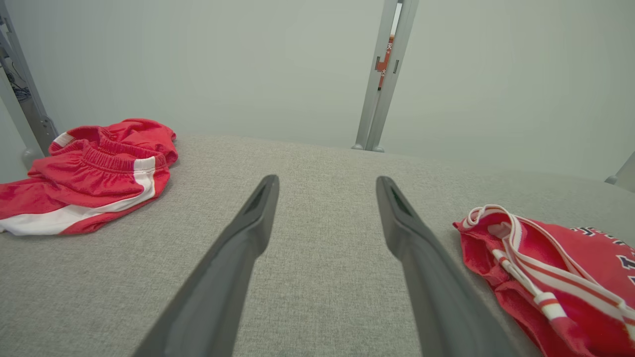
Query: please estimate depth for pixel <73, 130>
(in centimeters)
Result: 31.1
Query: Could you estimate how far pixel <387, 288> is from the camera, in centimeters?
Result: 20.8
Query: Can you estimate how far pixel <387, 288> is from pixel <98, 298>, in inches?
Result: 9.1
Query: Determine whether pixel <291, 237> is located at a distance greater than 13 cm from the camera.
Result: yes
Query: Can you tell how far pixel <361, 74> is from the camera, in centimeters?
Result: 66.6
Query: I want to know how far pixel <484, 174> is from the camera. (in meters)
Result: 0.421
